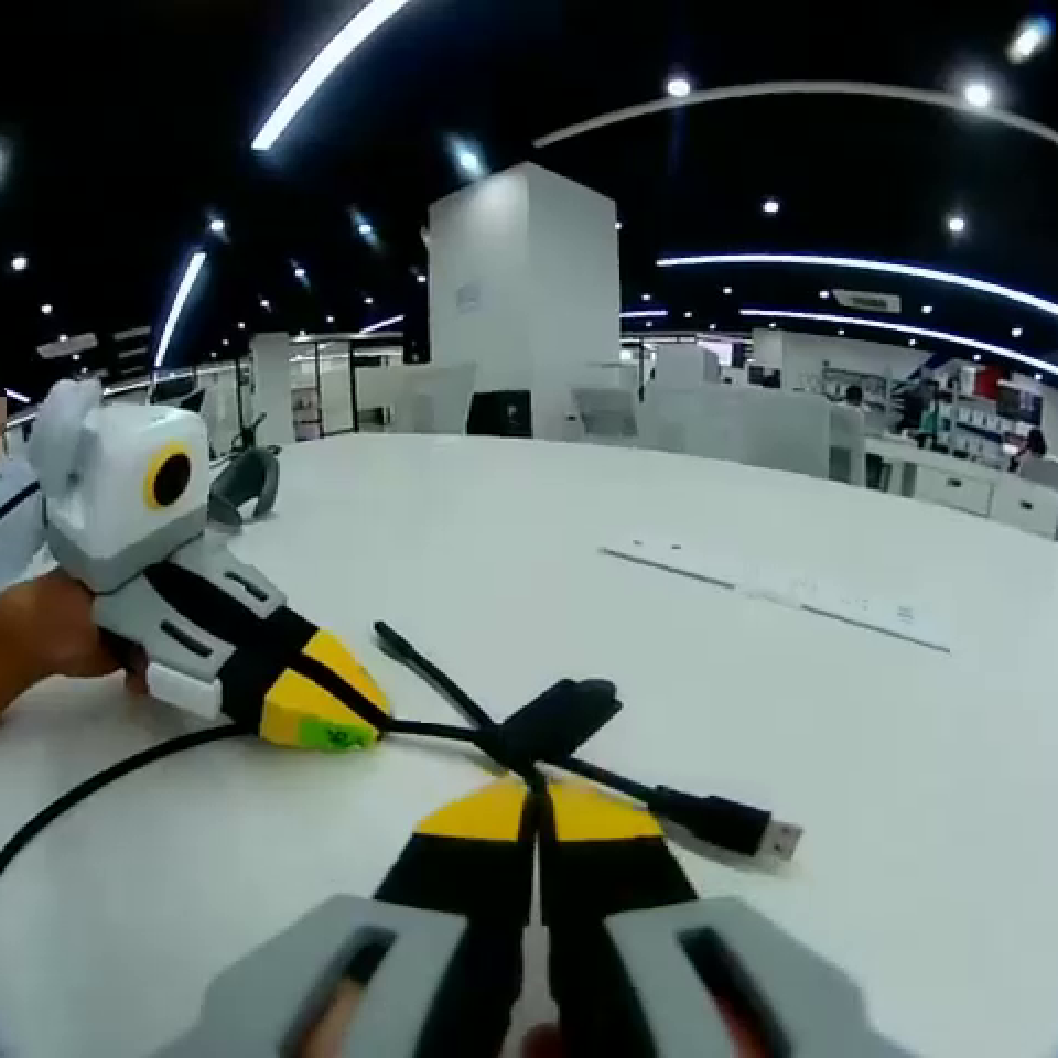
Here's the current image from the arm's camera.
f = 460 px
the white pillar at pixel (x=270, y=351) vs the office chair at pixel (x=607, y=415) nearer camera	The office chair
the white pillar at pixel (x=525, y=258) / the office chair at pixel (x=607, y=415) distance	114.4 cm
